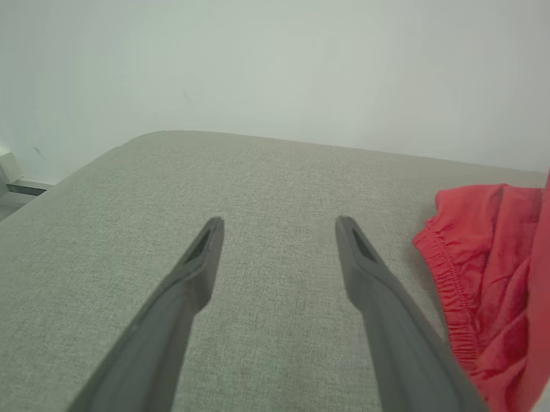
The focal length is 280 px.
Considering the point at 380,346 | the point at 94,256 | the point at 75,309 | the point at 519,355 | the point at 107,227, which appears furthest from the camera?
the point at 107,227

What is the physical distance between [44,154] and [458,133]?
1.082 metres

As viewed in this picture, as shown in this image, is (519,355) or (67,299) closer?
(519,355)

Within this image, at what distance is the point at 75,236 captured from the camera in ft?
0.853

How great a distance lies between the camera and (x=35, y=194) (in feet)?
2.749

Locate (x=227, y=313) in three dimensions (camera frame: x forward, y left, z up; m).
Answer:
(0.200, 0.035, -0.079)

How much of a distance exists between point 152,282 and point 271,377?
117 mm

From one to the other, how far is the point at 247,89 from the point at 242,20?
128 millimetres

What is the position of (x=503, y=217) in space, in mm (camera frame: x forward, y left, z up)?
(237, -201, -10)

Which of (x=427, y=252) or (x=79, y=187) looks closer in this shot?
(x=427, y=252)

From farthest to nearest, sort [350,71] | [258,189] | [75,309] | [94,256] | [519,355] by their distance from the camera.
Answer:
1. [350,71]
2. [258,189]
3. [94,256]
4. [75,309]
5. [519,355]

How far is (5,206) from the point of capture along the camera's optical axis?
81.3cm

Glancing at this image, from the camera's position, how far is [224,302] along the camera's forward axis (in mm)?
207

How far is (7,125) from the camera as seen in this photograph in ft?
2.492

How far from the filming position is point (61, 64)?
65.2 cm

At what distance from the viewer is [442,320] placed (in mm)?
196

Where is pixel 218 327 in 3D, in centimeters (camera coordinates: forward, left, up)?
(19.2, 4.0, -8.6)

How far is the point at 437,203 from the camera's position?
0.263 m

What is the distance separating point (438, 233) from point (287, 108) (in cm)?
48.0

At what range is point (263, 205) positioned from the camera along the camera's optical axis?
29.8 cm

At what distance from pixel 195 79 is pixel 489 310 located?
2.134 ft

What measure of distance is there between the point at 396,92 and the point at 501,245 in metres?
0.457

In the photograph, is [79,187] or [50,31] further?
[50,31]
